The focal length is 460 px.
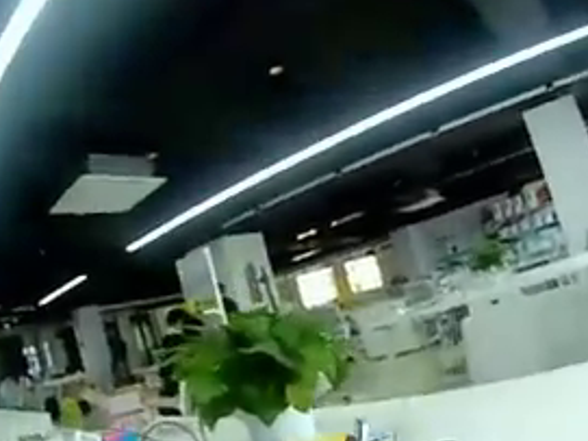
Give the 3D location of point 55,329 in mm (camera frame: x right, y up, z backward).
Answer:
(-3333, -1440, -5591)

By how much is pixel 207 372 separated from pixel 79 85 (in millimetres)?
2585

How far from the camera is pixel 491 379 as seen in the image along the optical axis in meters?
0.99

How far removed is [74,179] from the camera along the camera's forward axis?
3.62 m

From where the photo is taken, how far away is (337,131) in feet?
13.55

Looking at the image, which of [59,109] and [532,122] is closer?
[59,109]

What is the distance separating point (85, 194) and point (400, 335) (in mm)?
3081

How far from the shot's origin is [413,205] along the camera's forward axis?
4.88 meters

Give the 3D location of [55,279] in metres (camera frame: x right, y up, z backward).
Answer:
(-3.172, -0.743, -5.438)

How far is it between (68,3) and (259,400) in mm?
2229

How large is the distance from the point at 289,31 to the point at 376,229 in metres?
2.69

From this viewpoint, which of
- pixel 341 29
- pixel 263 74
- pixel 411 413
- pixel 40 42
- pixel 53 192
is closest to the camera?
pixel 411 413

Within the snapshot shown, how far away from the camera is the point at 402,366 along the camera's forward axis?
3.79 m

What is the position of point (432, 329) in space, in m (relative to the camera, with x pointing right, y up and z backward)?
(1.191, -0.955, -3.807)

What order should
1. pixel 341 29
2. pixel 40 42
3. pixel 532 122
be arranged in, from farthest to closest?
pixel 532 122
pixel 341 29
pixel 40 42

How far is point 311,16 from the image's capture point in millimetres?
2624

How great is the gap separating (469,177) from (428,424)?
450.4cm

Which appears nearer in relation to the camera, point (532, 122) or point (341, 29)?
point (341, 29)

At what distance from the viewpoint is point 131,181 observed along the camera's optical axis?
388.2cm

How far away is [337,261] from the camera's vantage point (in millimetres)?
4931

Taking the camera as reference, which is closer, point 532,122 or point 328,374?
point 328,374

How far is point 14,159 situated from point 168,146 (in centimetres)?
136.9

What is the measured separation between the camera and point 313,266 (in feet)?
16.43
